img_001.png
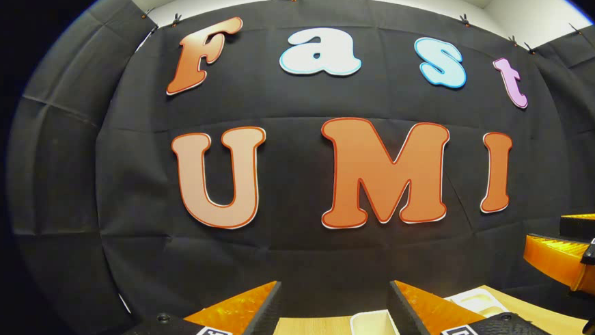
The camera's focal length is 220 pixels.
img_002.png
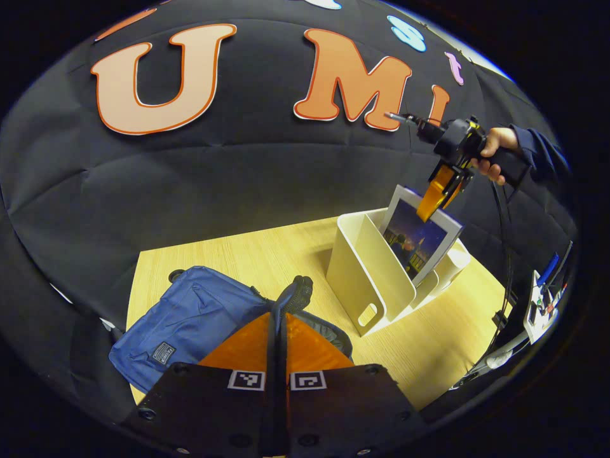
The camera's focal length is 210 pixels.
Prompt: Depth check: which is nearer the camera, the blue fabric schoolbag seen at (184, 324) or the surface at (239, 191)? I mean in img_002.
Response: the blue fabric schoolbag seen at (184, 324)

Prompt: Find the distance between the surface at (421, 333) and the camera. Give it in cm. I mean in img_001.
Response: 5 cm

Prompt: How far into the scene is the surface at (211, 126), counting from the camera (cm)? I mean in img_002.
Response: 35 cm

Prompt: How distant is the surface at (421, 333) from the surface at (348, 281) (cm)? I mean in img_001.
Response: 61 cm

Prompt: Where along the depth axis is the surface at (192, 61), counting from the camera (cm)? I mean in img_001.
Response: 62 cm

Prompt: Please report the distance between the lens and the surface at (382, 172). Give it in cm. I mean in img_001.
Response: 53 cm

